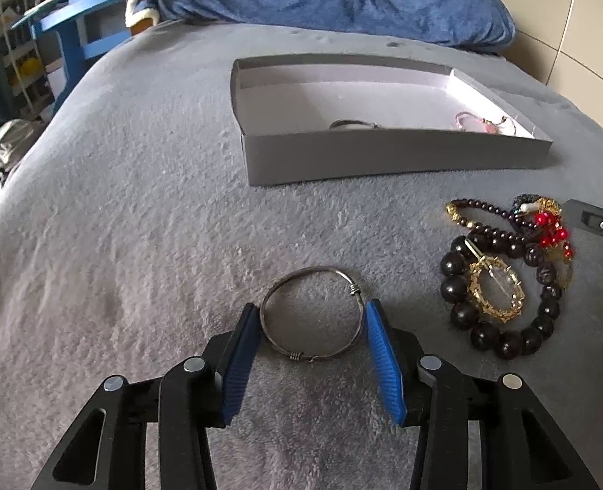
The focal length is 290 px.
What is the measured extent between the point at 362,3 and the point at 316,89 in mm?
739

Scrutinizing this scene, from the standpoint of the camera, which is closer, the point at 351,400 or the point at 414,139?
the point at 351,400

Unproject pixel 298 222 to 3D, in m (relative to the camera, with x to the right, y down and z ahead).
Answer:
(-0.002, -0.012, 0.154)

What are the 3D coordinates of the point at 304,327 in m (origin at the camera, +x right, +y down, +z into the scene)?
(0.001, 0.035, 0.117)

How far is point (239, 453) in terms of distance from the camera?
0.08 metres

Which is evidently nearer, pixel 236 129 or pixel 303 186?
pixel 303 186

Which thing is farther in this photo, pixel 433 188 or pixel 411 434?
pixel 433 188

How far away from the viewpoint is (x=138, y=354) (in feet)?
0.34

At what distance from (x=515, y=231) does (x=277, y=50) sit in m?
0.45

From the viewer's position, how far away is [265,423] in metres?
0.09

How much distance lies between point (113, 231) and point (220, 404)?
13.1 cm

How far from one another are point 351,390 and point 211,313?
68 millimetres

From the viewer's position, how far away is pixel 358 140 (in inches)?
6.04

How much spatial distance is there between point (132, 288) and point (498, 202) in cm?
24.2

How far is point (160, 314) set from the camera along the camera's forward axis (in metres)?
0.12

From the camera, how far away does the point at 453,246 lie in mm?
140

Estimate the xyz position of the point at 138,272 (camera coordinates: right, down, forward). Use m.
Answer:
(-0.085, 0.015, 0.131)

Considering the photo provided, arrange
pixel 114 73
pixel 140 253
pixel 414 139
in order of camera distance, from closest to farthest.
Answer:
pixel 140 253
pixel 414 139
pixel 114 73

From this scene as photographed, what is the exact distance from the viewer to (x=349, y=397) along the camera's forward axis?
0.321 feet

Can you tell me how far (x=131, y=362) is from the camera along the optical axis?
10.1cm

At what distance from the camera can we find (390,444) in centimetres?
8.4

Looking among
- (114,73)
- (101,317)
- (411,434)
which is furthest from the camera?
(114,73)

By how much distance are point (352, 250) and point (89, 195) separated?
18.3 cm
